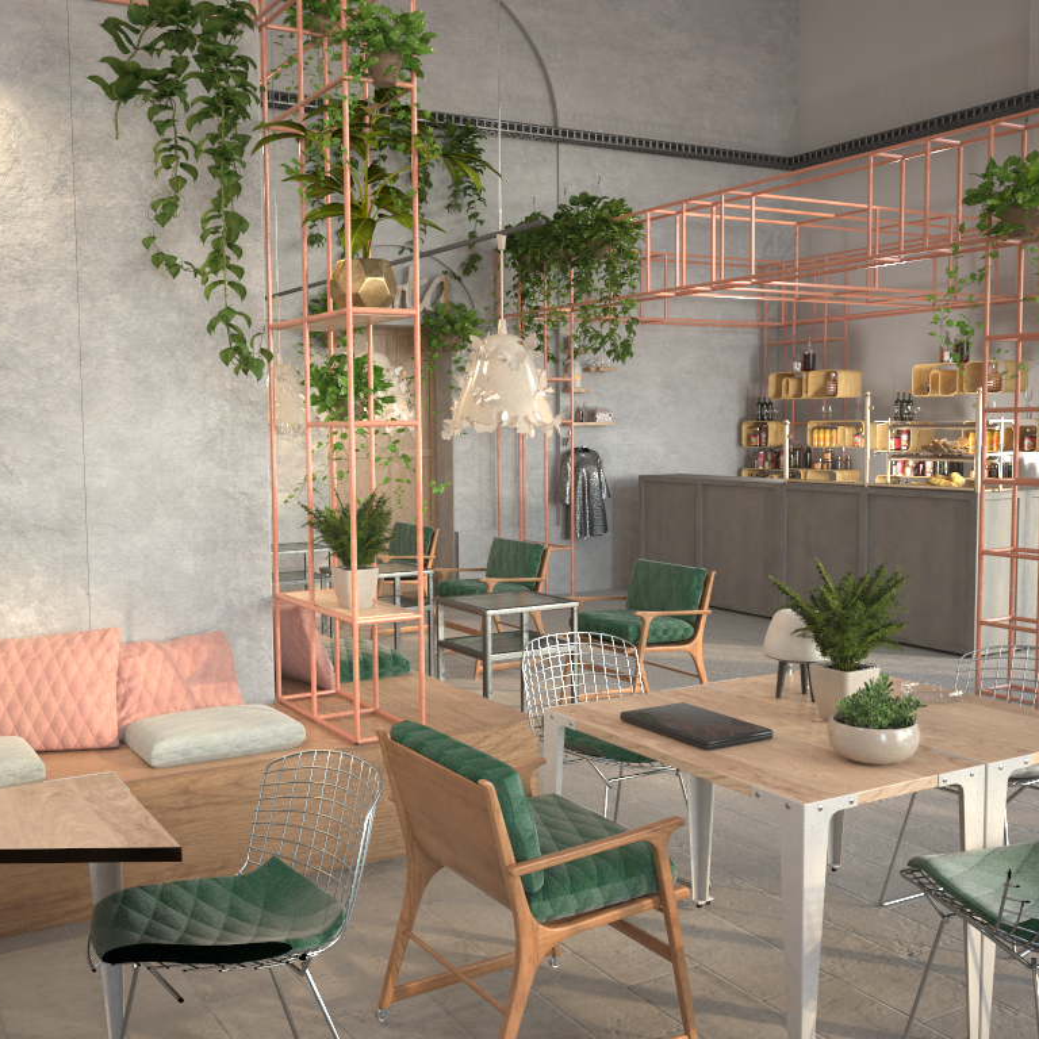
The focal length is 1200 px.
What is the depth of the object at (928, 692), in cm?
413.4
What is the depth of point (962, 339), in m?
11.08
